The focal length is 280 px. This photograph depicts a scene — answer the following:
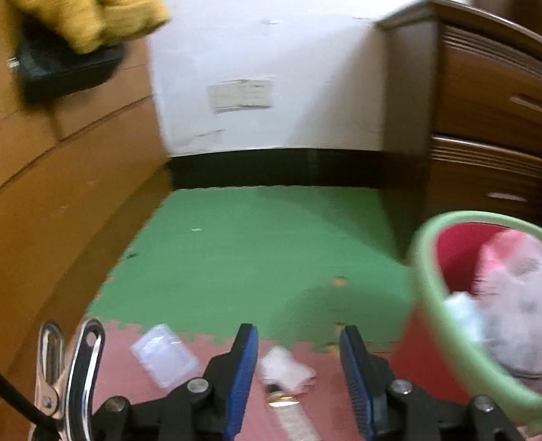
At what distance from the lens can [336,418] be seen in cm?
31.4

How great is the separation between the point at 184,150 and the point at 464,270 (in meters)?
0.846

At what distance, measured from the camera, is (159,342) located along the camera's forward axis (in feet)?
1.431

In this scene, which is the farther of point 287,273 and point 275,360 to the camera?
point 287,273

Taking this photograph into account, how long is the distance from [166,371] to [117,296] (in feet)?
0.813

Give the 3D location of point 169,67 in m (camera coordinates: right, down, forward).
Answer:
(-0.315, -0.474, 0.730)

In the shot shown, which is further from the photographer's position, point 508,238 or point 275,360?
point 275,360

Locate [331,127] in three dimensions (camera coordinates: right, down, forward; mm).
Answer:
(170, -271, 770)

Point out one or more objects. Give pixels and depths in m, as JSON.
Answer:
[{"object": "basin", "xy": [509, 314], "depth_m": 0.163}]

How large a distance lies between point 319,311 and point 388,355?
0.482 feet

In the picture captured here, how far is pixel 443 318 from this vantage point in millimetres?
152

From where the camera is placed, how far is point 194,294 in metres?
0.544

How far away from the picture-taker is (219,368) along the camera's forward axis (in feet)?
0.267

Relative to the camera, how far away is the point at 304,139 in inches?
31.65

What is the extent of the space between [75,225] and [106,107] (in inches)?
11.24

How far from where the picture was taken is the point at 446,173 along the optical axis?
412mm

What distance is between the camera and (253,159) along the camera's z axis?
867 mm

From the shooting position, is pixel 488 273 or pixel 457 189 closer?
pixel 488 273
